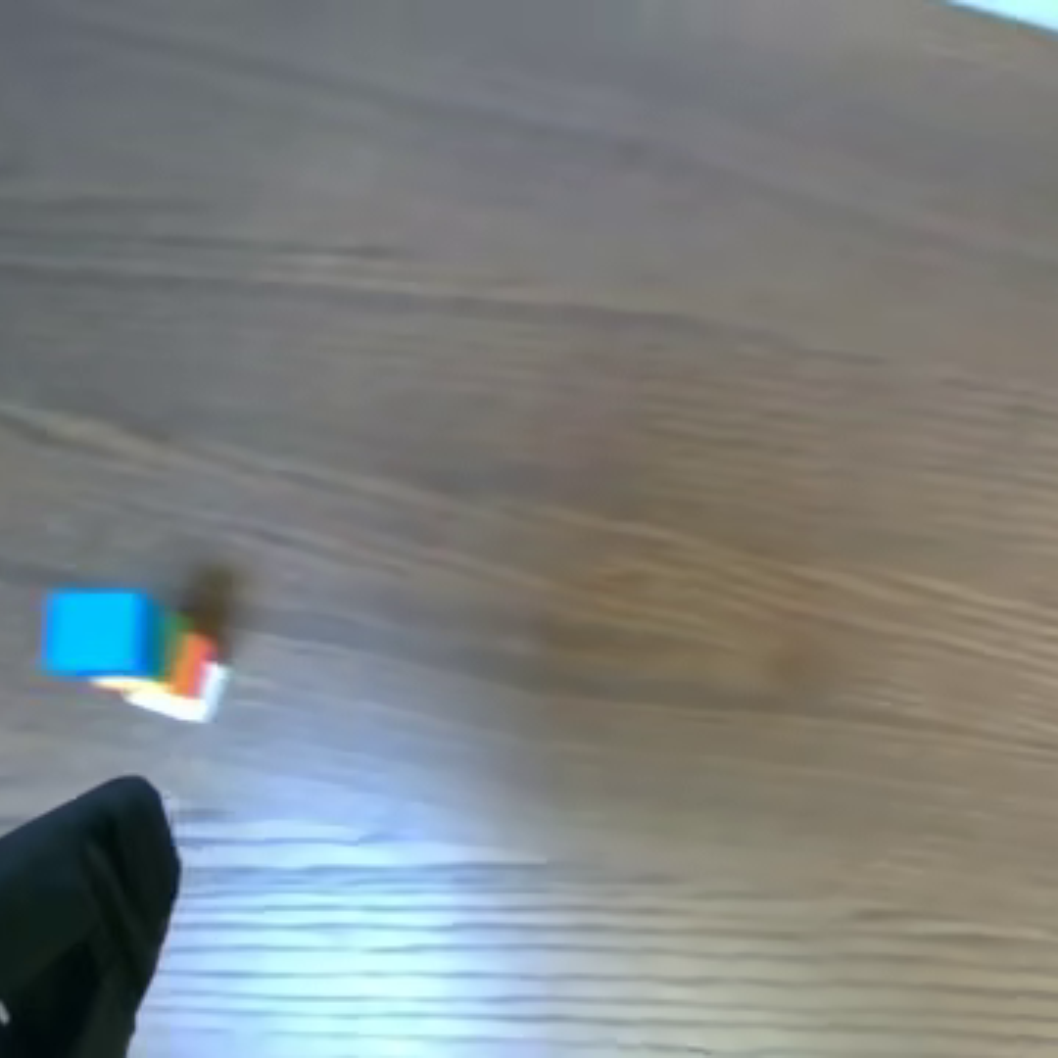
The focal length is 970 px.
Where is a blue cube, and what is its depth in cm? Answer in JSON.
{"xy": [101, 642], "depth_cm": 30.8}
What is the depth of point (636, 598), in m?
0.475
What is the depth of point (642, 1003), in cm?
43.0
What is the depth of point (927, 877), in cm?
46.9
